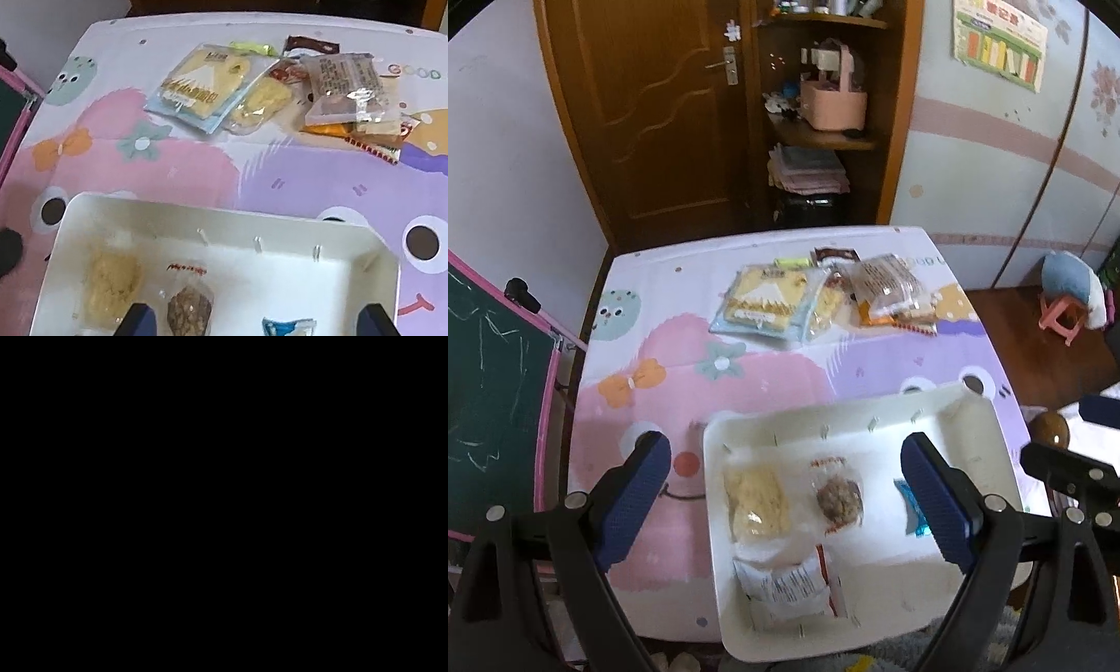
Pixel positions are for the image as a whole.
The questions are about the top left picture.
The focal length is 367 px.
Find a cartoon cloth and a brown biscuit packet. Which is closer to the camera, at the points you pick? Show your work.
Cartoon cloth: at (195, 167), depth ≈ 44.2 cm
Brown biscuit packet: at (188, 310), depth ≈ 34.7 cm
Compare the depths: 34.7 < 44.2
Closer: brown biscuit packet
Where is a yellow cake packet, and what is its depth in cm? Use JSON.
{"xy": [112, 280], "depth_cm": 36.0}
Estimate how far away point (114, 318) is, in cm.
35.4
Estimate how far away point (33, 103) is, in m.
0.73
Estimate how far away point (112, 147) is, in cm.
47.0
